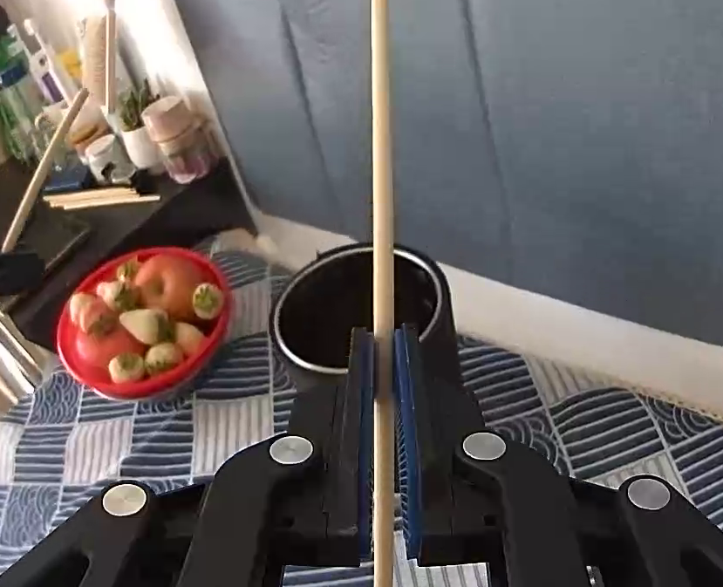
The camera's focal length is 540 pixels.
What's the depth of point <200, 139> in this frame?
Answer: About 633 millimeters from the camera.
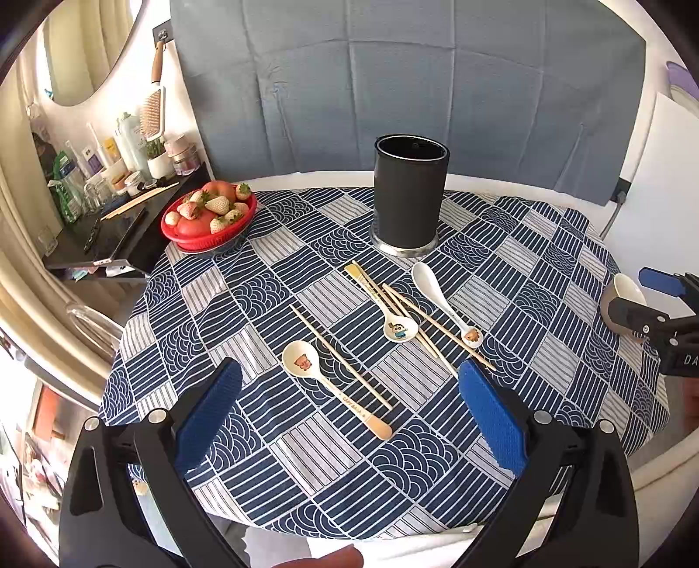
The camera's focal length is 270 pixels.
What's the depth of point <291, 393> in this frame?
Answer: About 283 millimeters from the camera.
